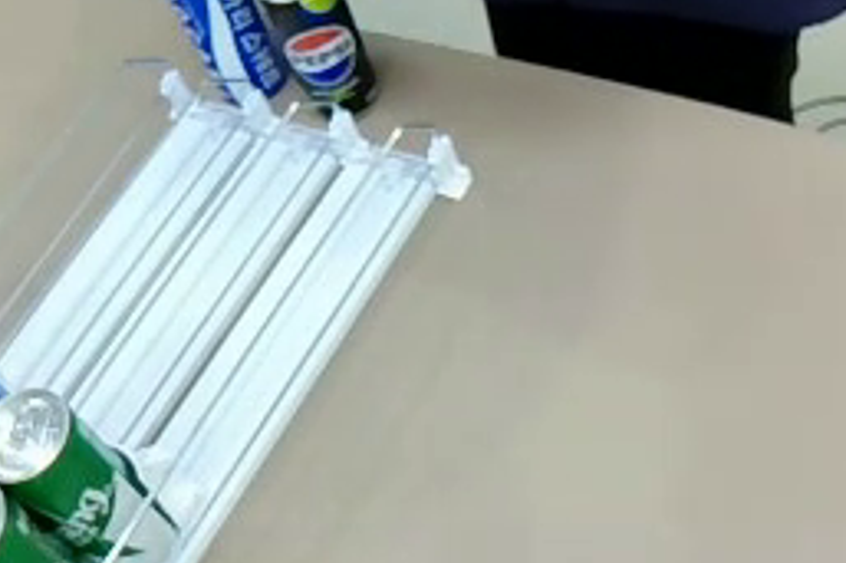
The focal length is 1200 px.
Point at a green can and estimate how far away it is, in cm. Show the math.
Pixel: (74, 479)
Edges: (44, 522), (111, 449)
Span in pixels = sqrt((111 - 44)^2 + (522 - 449)^2) = 99 px
True span ≈ 4.9 cm
Distance = focal length * true span / span in pixels = 1200 * 4.9 / 99 = 59.4 cm
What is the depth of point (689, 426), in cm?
60.0
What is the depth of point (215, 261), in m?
0.77
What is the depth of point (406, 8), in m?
2.18
